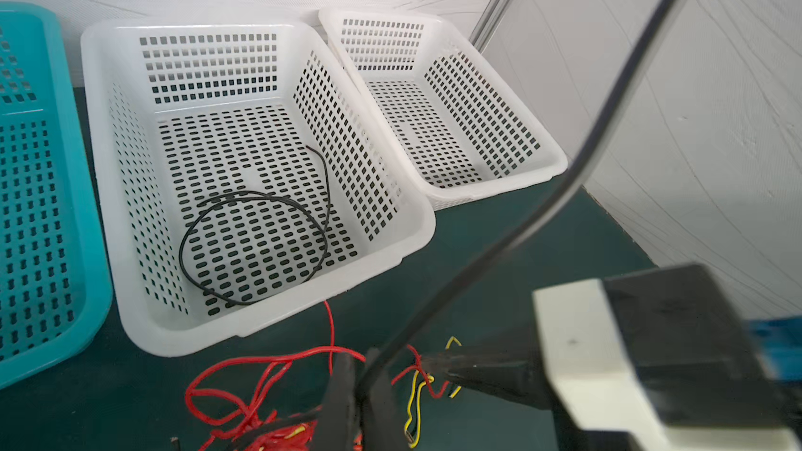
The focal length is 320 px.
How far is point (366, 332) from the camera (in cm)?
34.1
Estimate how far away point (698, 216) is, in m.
0.510
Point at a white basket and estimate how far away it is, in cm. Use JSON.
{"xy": [209, 99], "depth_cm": 44.4}
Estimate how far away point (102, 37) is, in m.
0.336
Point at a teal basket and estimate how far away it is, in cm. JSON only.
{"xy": [6, 274], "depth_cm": 28.1}
